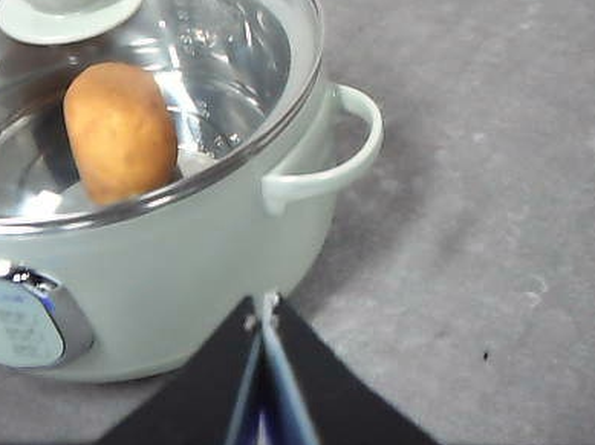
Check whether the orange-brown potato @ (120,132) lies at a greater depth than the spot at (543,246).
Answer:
no
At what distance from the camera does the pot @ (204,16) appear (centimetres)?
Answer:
39.6
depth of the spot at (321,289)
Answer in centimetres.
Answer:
40.0
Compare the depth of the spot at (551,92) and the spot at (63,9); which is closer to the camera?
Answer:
spot at (63,9)
